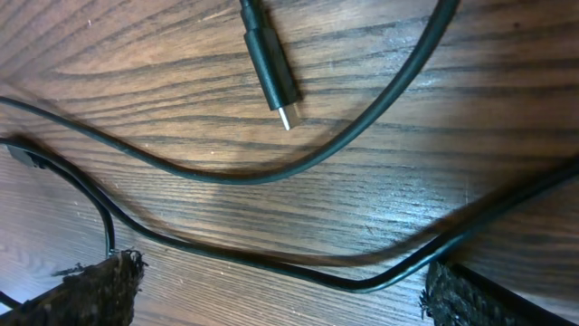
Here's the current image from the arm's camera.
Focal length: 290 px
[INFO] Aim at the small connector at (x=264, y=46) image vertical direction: up
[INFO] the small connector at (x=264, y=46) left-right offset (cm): 0.6 to the left
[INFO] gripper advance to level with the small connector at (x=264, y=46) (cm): 1.8
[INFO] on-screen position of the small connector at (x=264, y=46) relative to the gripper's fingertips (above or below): above
